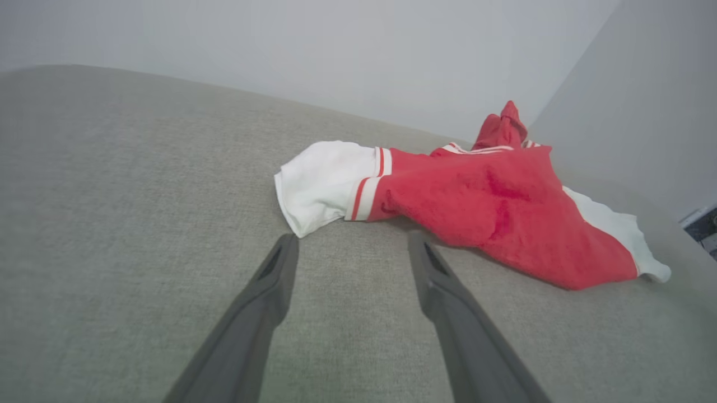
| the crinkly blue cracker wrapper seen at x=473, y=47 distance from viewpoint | crinkly blue cracker wrapper not found |
| nearest pick (point x=51, y=187, point x=502, y=89) | point x=51, y=187 |
| pixel of the shirt | x=492, y=206 |
